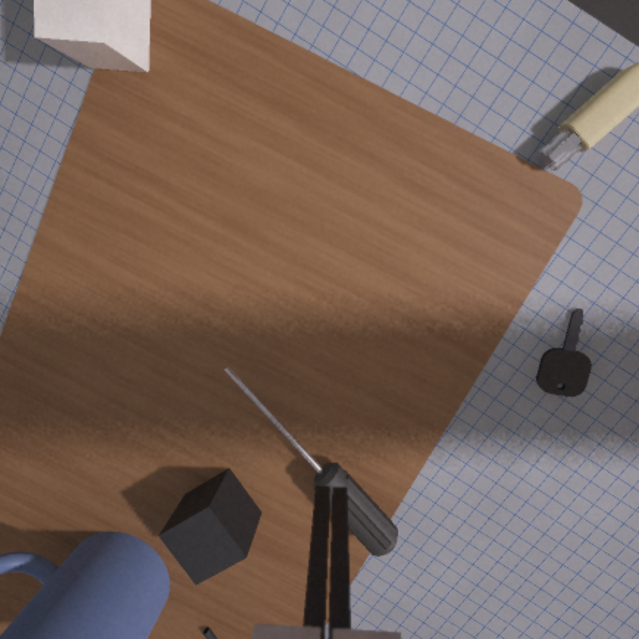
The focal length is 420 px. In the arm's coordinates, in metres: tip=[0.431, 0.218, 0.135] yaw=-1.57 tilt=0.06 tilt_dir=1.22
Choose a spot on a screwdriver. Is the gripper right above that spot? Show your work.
Screwdriver: pixel (332, 475)
Where the gripper would land: (341, 404)
Offset right in the picture ≈ -0.003 m
Offset up in the picture ≈ -0.033 m
Picture right, in the arm's axes = (cos(yaw), sin(yaw)) = (cos(-1.57), sin(-1.57)) = (0.001, -1.000)
Picture up, in the arm's axes = (-sin(yaw), cos(yaw)) = (1.000, 0.001)
Move = offset right × picture right + offset up × picture up = -0.003 × (0.001, -1.000) + (-0.033) × (1.000, 0.001) = (-0.033, 0.003) m
Target = tip + move = (0.431, 0.218) + (-0.033, 0.003) = (0.398, 0.221) m
Length of the move = √((-0.033)² + 0.003²) = 0.033 m
Lined up (within 0.02 m)? 0.033 ≥ 0.02, so no
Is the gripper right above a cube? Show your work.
Cube: pixel (212, 526)
Where the gripper would land: (341, 404)
Offset right in the picture ≈ -0.063 m
Offset up in the picture ≈ -0.055 m
Picture right, in the arm's axes = (cos(yaw), sin(yaw)) = (cos(-1.57), sin(-1.57)) = (0.001, -1.000)
Picture up, in the arm's axes = (-sin(yaw), cos(yaw)) = (1.000, 0.001)
Move = offset right × picture right + offset up × picture up = -0.063 × (0.001, -1.000) + (-0.055) × (1.000, 0.001) = (-0.055, 0.063) m
Target = tip + move = (0.431, 0.218) + (-0.055, 0.063) = (0.376, 0.281) m
Length of the move = √((-0.055)² + 0.063²) = 0.084 m
Lined up (within 0.02 m)? 0.084 ≥ 0.02, so no
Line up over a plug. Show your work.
Plug: pixel (600, 113)
Where the gripper would land: (341, 404)
Offset right in the picture ≈ 0.111 m
Offset up in the picture ≈ 0.154 m
Picture right, in the arm's axes = (cos(yaw), sin(yaw)) = (cos(-1.57), sin(-1.57)) = (0.001, -1.000)
Picture up, in the arm's axes = (-sin(yaw), cos(yaw)) = (1.000, 0.001)
Move = offset right × picture right + offset up × picture up = 0.111 × (0.001, -1.000) + 0.154 × (1.000, 0.001) = (0.154, -0.111) m
Target = tip + move = (0.431, 0.218) + (0.154, -0.111) = (0.585, 0.107) m
Length of the move = √(0.154² + (-0.111)²) = 0.190 m
Lined up already (within 0.02 m)? 0.190 ≥ 0.02, so no
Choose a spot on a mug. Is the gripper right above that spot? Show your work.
Mug: pixel (60, 623)
Where the gripper would land: (341, 404)
Offset right in the picture ≈ -0.131 m
Offset up in the picture ≈ -0.095 m
Picture right, in the arm's axes = (cos(yaw), sin(yaw)) = (cos(-1.57), sin(-1.57)) = (0.001, -1.000)
Picture up, in the arm's axes = (-sin(yaw), cos(yaw)) = (1.000, 0.001)
Move = offset right × picture right + offset up × picture up = -0.131 × (0.001, -1.000) + (-0.095) × (1.000, 0.001) = (-0.095, 0.131) m
Target = tip + move = (0.431, 0.218) + (-0.095, 0.131) = (0.336, 0.349) m
Length of the move = √((-0.095)² + 0.131²) = 0.162 m
Lined up (within 0.02 m)? 0.162 ≥ 0.02, so no
